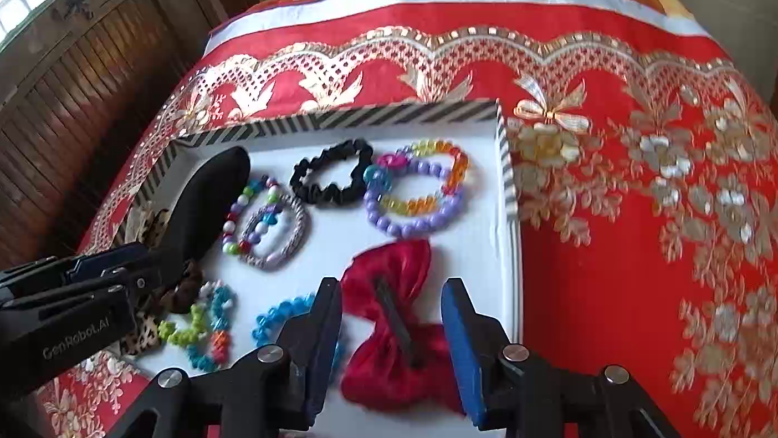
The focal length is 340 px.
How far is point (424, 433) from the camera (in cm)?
14.4
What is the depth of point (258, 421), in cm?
5.5
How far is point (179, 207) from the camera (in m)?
0.242
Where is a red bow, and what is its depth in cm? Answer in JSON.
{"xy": [399, 367], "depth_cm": 15.5}
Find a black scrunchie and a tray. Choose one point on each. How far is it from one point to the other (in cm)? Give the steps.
Black scrunchie: pixel (313, 195), depth ≈ 24.3 cm
Tray: pixel (480, 250), depth ≈ 20.1 cm
Offset in the image plane ≈ 11.4 cm
Depth offset = 24.3 - 20.1 = 4.2 cm
Distance = √(offset in the image plane² + depth offset²) = √(11.4² + 4.2²) = 12.1 cm
